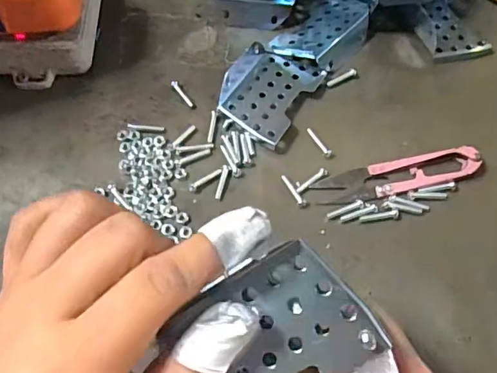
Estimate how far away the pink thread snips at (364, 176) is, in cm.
30.3
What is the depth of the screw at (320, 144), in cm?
31.5
